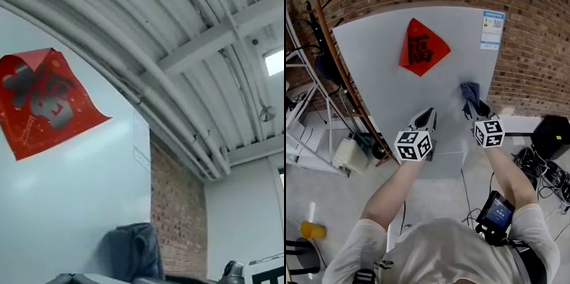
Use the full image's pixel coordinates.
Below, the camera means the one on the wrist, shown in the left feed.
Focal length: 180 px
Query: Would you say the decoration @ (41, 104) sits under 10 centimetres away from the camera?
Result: nope
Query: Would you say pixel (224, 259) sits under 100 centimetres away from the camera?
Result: nope
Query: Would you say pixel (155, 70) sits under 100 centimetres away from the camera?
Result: nope
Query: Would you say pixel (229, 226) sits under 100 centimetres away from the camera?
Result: nope
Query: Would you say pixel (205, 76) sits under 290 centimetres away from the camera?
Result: yep
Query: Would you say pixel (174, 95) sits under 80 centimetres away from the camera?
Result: nope
